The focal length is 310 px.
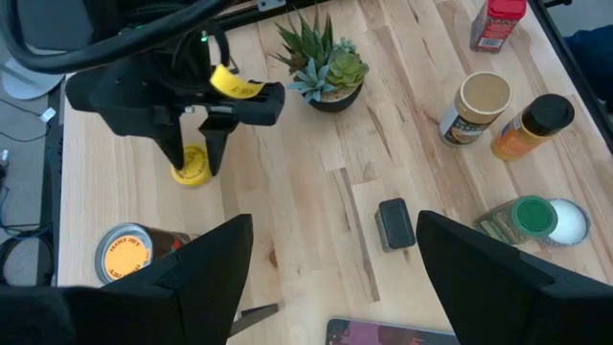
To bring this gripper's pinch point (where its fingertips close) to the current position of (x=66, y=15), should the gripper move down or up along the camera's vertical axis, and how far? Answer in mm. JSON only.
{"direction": "up", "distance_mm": 102}

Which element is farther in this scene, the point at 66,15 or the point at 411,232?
the point at 411,232

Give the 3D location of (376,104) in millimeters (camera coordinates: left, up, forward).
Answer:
(-110, 114, 501)

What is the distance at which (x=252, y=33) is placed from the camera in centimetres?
57.8

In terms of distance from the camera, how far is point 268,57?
1.828 feet

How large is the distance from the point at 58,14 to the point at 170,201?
37.7 cm

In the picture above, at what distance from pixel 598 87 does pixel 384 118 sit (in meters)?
0.631

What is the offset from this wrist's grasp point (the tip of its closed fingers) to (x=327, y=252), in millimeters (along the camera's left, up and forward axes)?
(-16, -91, 336)

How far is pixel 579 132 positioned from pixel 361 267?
0.373 meters

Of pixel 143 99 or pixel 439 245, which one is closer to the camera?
pixel 439 245

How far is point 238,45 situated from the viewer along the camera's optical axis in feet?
1.884

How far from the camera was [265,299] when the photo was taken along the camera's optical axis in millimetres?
439

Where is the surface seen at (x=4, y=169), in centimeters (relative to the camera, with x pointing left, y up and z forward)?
(147.0, 3.2, 148.2)

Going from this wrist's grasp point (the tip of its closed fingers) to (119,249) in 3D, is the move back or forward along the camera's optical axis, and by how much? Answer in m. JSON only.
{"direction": "forward", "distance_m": 0.117}

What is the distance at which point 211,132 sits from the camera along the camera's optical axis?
0.278 m

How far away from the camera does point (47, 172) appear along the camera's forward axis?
1446 mm

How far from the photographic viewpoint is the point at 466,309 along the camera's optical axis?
0.079 metres

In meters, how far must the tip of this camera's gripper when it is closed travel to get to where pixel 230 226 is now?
0.038

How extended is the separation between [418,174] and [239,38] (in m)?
0.405

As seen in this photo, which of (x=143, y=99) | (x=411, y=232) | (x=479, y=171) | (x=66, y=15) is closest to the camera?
(x=66, y=15)

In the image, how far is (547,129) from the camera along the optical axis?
1.140 feet

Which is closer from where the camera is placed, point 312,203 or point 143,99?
point 143,99

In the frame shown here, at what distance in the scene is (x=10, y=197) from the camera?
4.693 feet

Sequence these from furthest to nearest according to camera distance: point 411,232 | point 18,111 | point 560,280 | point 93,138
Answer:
point 18,111 > point 93,138 > point 411,232 > point 560,280

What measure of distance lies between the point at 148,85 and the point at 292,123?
302mm

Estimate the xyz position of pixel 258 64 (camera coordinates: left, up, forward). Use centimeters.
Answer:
(9.1, 19.9, 55.6)

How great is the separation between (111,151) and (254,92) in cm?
41.4
